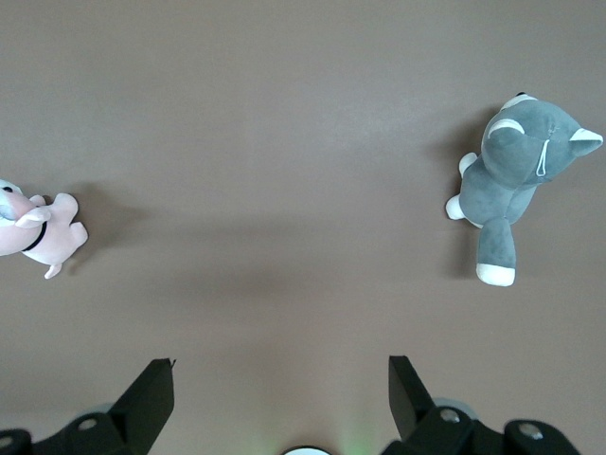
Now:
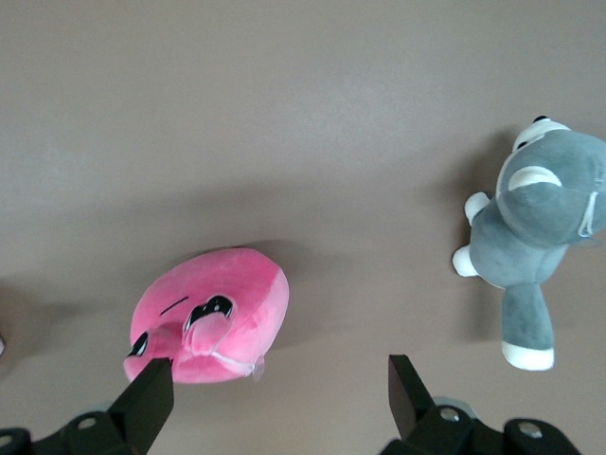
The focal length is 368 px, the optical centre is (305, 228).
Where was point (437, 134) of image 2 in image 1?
[443, 104]
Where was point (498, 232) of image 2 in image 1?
[480, 177]
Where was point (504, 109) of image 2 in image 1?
[496, 90]
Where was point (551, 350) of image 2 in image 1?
[513, 269]
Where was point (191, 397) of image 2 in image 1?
[225, 297]
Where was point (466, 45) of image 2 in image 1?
[471, 38]
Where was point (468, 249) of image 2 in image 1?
[458, 196]
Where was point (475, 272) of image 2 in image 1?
[462, 214]
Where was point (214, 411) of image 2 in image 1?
[242, 311]
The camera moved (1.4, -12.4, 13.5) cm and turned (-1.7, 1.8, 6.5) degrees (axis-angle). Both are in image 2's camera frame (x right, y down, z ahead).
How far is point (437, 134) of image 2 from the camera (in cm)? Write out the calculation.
In image 1: (443, 104)
Lens distortion: small
Without the rotation = (443, 104) rotated by (1.7, -1.8, -6.5) degrees = (416, 79)
Disparity in y = 79 - 134 = -55 px
Pixels from centre = 79 - 228 = -149 px
Depth = (focal length * move down - pixels from centre * move ahead) / disparity = (368 * (-12.4) - (-149) * 13.5) / (-55) = (-4563.2 - (-2011.5)) / (-55) = -2551.7 / (-55) = 46.4 cm
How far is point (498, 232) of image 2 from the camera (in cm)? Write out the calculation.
In image 1: (480, 177)
Lens distortion: small
Without the rotation = (480, 177) rotated by (1.7, -1.8, -6.5) degrees = (460, 148)
Disparity in y = 148 - 232 = -84 px
Pixels from centre = 148 - 228 = -80 px
Depth = (focal length * move down - pixels from centre * move ahead) / disparity = (368 * (-12.4) - (-80) * 13.5) / (-84) = (-4563.2 - (-1080)) / (-84) = -3483.2 / (-84) = 41.5 cm
